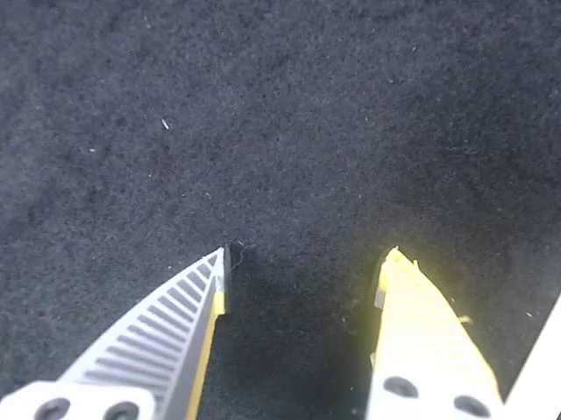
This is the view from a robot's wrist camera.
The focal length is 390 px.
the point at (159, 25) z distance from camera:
11.6 cm
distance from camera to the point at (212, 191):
12.4 cm
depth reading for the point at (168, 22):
11.6 cm
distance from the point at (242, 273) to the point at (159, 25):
7.9 cm
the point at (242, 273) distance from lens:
12.8 cm
